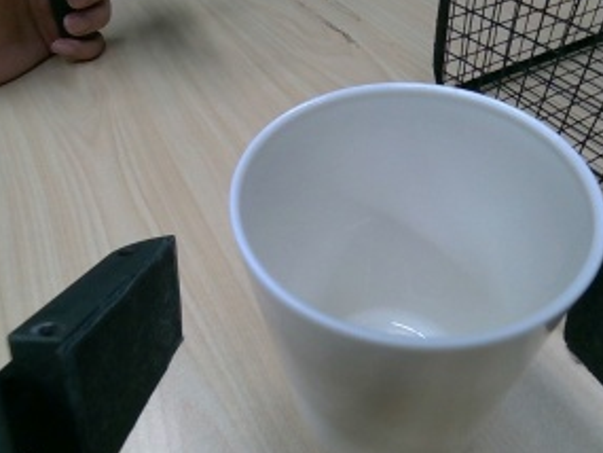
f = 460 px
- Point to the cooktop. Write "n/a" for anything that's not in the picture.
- n/a
- How far away does the spot at column 362, row 288 sit from the point where this was shot? Give it in millimeters.
- 162 mm
- the depth at the cup at pixel column 419, row 278? Give it in millimeters. Write "n/a" for anything that's not in the picture.
- 156 mm
